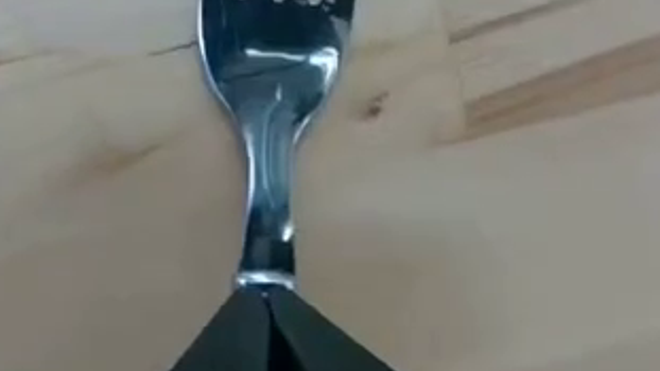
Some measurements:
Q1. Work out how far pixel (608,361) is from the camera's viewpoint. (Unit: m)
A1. 0.129 m.

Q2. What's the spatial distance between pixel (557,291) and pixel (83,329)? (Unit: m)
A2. 0.081 m.

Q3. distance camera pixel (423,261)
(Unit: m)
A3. 0.120 m.

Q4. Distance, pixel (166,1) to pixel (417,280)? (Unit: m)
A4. 0.062 m.

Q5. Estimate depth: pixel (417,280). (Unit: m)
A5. 0.120 m.

